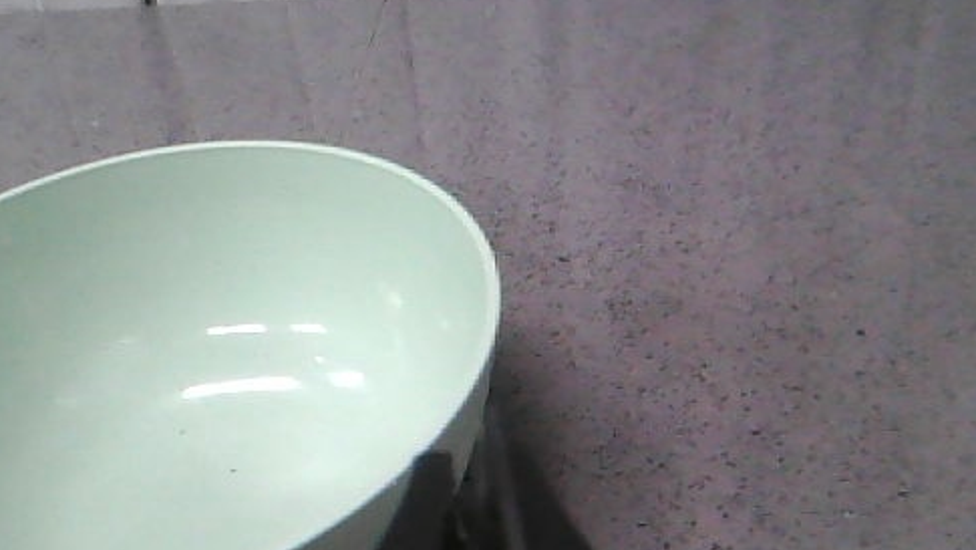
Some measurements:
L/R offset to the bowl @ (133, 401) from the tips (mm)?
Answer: 121 to the left
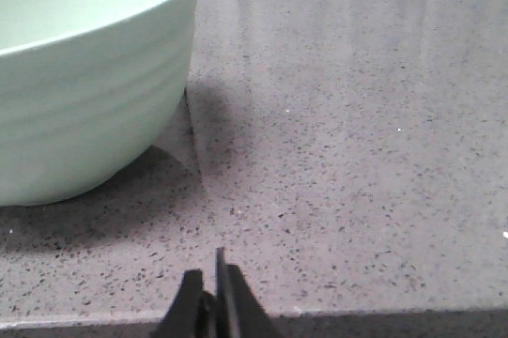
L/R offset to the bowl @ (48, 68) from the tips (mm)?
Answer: 58 to the left
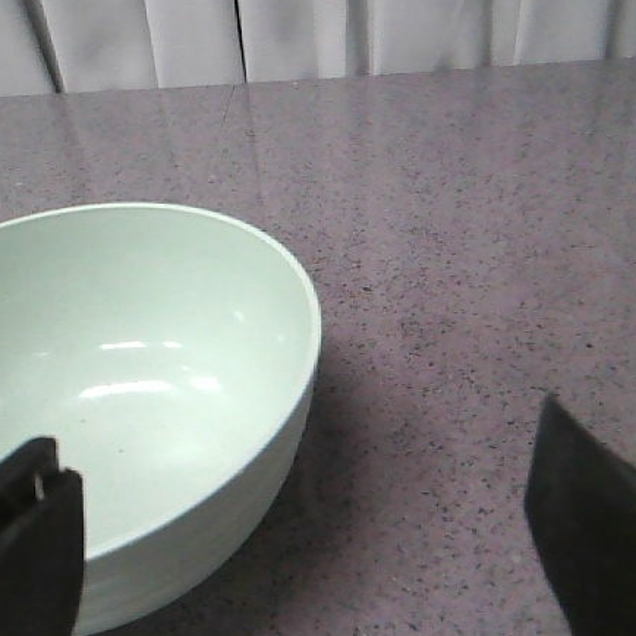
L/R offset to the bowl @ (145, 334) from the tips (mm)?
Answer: 75 to the left
